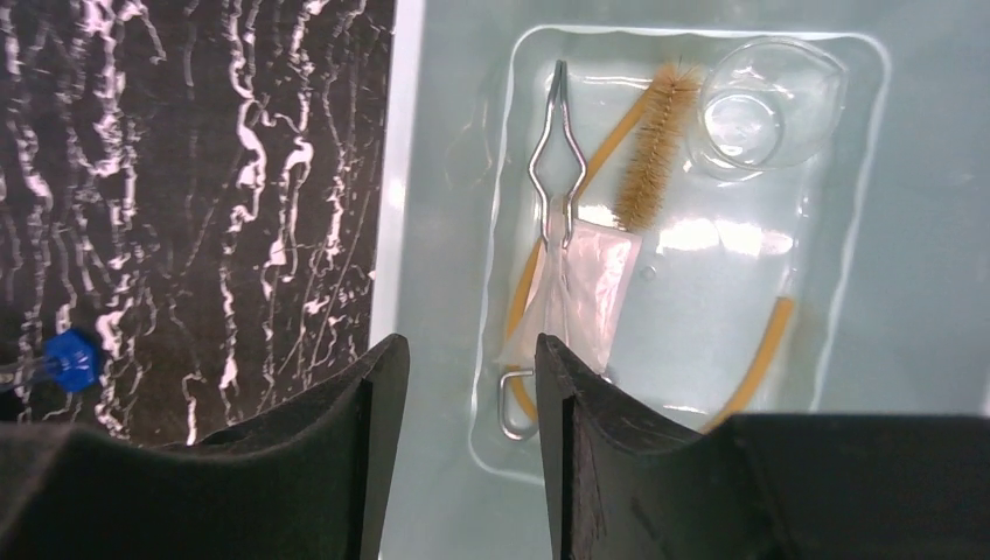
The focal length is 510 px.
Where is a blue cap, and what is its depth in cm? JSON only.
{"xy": [70, 352], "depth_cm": 43.0}
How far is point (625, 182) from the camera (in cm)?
29.7
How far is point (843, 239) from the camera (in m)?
0.26
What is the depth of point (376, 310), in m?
0.20
